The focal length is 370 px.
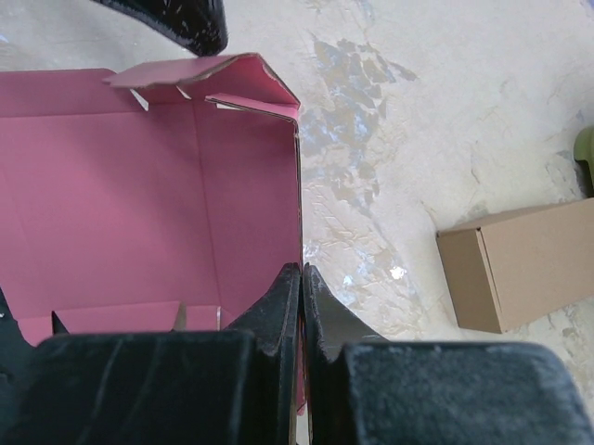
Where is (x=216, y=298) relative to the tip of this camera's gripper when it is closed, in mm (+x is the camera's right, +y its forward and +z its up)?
(-50, 66, -23)

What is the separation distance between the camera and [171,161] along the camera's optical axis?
18.4 cm

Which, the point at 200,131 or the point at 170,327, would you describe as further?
the point at 170,327

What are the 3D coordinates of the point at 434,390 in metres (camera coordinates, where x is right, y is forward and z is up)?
(0.011, 0.031, -0.014)

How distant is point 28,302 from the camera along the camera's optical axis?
8.25 inches

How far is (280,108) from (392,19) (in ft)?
1.09

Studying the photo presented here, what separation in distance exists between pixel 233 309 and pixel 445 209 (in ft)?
0.83

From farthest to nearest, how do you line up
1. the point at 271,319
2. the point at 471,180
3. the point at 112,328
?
1. the point at 471,180
2. the point at 112,328
3. the point at 271,319

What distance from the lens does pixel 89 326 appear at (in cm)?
21.3

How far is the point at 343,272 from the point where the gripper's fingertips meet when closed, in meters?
0.17

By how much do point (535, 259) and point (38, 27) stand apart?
0.44 meters

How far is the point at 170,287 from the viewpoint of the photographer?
0.701 feet

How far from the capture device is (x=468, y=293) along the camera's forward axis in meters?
0.33

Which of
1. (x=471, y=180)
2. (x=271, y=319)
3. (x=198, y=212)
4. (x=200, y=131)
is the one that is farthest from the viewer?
(x=471, y=180)

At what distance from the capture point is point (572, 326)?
40.8 cm

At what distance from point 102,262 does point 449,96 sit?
1.215 ft

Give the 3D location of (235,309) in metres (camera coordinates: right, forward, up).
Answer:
(-0.039, 0.205, -0.045)

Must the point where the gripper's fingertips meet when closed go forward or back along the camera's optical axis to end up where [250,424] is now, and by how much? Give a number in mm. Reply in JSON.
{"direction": "back", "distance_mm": 108}

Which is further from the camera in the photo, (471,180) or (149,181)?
(471,180)

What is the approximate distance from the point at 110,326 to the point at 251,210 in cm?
12.4

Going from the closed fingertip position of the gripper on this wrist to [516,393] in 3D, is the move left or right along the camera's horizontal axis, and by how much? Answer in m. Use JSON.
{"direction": "right", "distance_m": 0.019}

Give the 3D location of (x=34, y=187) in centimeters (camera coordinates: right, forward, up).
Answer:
(-13.6, 18.1, 2.0)

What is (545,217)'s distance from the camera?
1.128ft

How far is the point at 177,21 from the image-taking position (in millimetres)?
118

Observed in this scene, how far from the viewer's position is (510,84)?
0.43m

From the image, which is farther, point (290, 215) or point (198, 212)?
point (198, 212)

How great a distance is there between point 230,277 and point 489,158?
336 mm
